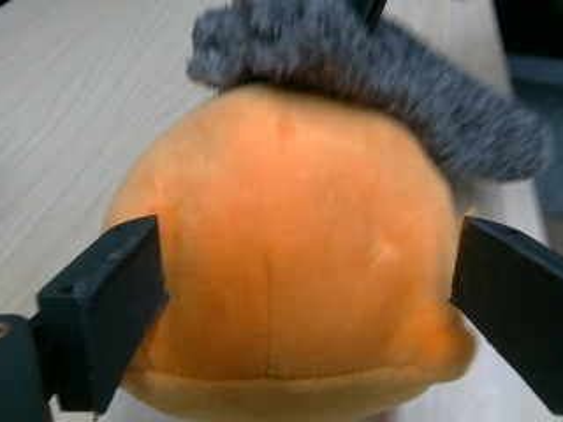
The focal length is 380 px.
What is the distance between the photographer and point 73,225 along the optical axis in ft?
0.765

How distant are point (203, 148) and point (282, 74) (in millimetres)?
35

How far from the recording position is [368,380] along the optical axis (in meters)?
0.087

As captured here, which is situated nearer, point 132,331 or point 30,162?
point 132,331

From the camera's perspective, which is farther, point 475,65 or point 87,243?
point 475,65

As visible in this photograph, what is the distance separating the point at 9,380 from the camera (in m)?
0.047

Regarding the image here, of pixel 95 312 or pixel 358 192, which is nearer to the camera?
pixel 95 312

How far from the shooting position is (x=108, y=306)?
0.065 metres

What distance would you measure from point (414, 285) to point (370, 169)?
0.103ft

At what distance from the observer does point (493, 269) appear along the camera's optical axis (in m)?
0.083

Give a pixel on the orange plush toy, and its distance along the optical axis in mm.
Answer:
[287, 245], 86 mm

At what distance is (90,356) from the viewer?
60 mm

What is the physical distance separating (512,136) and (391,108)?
0.079 meters

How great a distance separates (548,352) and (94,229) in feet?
0.748

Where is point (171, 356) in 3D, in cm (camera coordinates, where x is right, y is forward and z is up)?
(-2.5, 8.7, -3.3)

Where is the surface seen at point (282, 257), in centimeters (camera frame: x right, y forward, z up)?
(0.0, 8.6, -1.0)

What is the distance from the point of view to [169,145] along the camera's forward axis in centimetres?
10.2

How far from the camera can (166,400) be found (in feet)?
0.287
